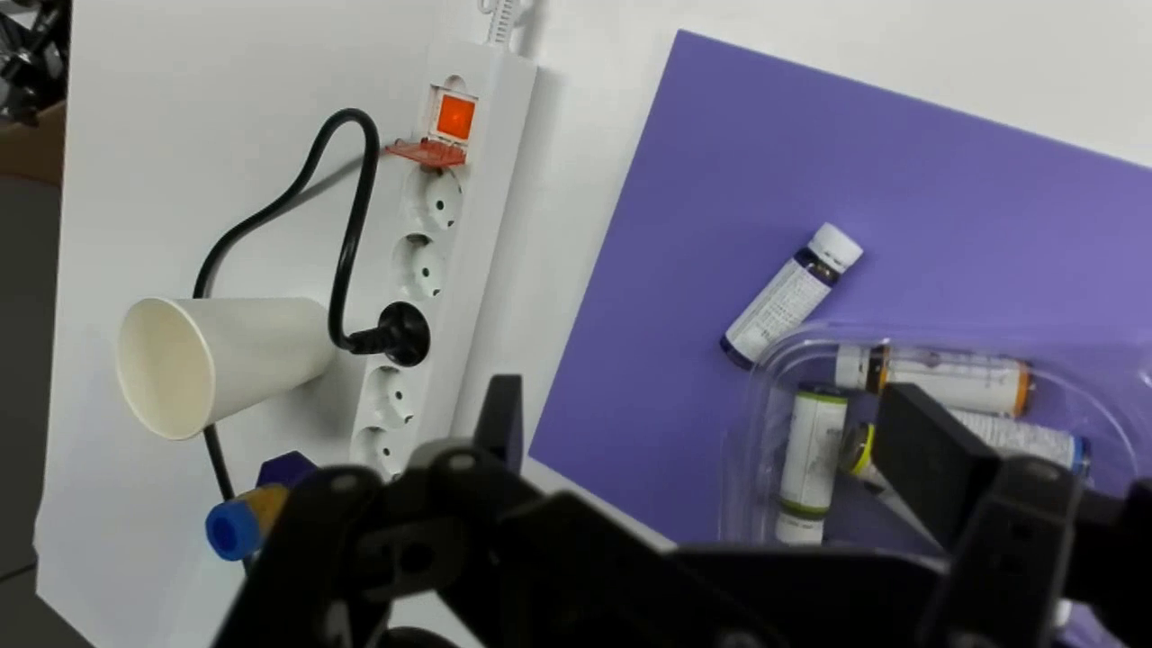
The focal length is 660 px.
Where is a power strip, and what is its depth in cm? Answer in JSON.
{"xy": [445, 228], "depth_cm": 39.5}
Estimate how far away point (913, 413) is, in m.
0.142
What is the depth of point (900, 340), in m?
0.317
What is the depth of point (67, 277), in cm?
62.0
